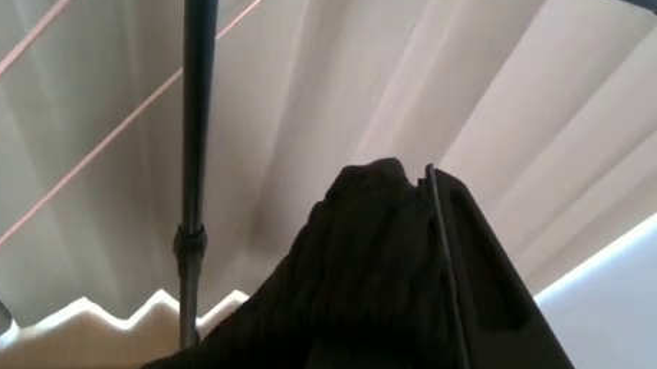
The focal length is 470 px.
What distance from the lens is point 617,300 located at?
1.00 metres

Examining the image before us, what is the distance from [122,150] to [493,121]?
600 mm

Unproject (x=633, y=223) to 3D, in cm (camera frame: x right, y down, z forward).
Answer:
(65.8, 8.3, 93.2)

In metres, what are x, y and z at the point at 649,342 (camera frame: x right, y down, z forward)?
(0.699, 0.345, 0.923)

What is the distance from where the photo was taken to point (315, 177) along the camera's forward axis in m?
0.86

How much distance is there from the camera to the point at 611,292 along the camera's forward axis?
101.7cm

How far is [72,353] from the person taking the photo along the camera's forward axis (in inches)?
46.84

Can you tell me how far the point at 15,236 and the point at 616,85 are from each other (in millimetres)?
1118

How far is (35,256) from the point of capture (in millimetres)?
1023

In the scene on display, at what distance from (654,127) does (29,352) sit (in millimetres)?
1427

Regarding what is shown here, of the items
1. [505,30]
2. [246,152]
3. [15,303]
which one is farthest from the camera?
[15,303]

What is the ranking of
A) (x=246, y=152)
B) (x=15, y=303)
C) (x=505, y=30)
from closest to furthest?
(x=505, y=30) → (x=246, y=152) → (x=15, y=303)

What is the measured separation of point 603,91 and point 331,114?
41.5cm

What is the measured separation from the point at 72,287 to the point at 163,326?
9.80 inches

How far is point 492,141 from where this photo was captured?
783 mm

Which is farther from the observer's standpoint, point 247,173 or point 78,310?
point 78,310

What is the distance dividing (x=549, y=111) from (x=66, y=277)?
1075 millimetres

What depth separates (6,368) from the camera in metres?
1.14

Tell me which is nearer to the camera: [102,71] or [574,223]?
[102,71]

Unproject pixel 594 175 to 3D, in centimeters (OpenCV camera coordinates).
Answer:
(51.1, -1.8, 84.2)

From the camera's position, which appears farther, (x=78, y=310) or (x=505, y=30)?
(x=78, y=310)

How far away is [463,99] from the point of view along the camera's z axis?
2.297ft

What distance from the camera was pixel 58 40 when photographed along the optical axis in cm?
62.0
